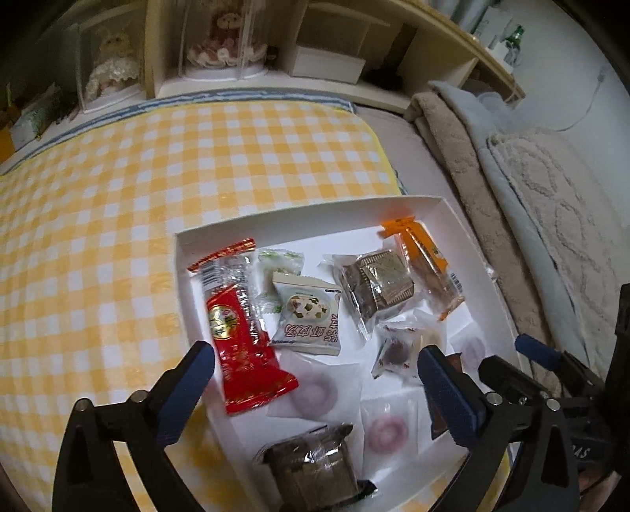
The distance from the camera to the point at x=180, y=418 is 7.3 cm.
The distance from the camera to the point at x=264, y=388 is 16.9 cm.
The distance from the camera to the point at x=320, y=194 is 26.5 cm.
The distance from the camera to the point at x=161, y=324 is 16.7 cm.
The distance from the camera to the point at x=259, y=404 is 16.6 cm.
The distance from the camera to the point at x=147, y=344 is 15.7 cm.
